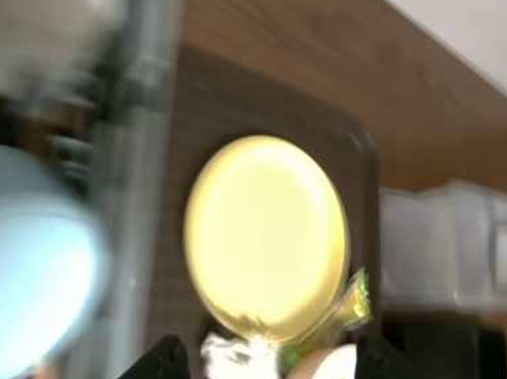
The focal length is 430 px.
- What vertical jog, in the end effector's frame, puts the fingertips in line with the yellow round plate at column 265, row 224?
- down: 126 millimeters
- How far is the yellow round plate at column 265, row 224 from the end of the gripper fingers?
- 315 millimeters
